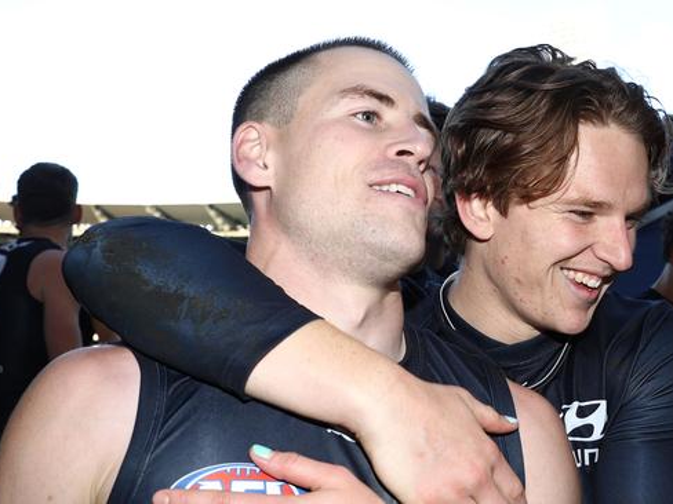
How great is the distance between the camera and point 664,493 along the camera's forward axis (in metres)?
2.31

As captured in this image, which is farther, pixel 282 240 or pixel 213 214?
pixel 213 214

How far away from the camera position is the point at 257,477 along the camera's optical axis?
1715 mm

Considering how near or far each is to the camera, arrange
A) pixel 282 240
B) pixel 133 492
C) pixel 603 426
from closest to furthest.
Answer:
pixel 133 492 → pixel 282 240 → pixel 603 426

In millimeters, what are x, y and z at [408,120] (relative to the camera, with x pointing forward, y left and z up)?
(2119, -147, 268)

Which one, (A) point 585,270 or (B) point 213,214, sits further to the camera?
(B) point 213,214

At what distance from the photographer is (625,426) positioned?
2449 millimetres

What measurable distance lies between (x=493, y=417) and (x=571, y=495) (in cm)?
30

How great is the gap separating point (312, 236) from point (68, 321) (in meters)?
3.19

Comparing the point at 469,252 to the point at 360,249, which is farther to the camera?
the point at 469,252

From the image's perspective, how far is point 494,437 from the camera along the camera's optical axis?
1.85m

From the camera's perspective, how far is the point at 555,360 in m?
2.54

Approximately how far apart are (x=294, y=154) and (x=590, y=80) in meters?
0.98

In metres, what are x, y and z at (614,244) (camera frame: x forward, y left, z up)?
(2.43, -0.65, 0.02)

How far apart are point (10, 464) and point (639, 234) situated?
15.2 meters

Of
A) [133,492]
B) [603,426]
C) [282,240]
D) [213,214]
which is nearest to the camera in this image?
[133,492]

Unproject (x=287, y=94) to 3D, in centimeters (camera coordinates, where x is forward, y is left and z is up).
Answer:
(223, 10, 34)

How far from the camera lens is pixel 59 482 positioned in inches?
66.3

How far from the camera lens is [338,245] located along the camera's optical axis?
197 centimetres

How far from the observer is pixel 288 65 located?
7.65ft

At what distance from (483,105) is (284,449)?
1.39 m

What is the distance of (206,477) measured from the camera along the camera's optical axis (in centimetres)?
170

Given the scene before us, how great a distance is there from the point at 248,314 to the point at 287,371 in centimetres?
12
